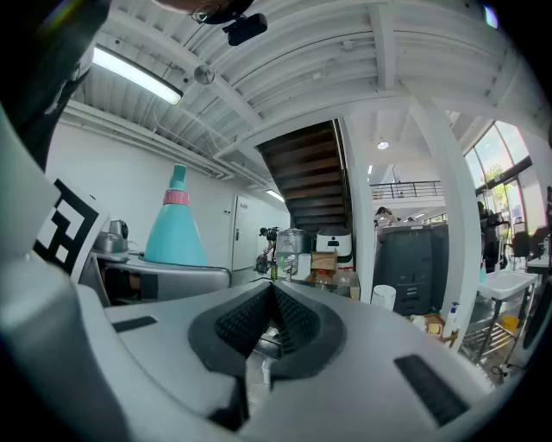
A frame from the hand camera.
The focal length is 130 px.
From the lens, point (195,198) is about two hundred forty-four centimetres away.
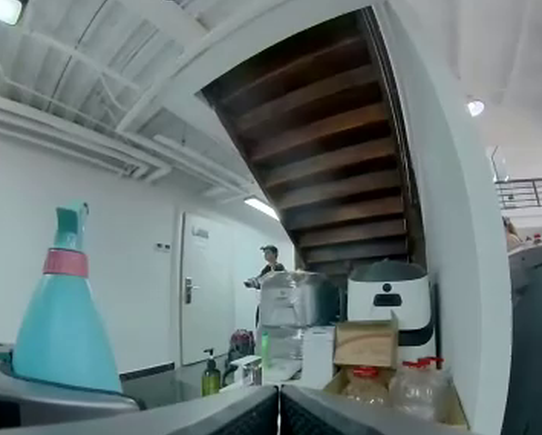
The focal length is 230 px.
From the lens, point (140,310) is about two hundred twenty-three centimetres away.
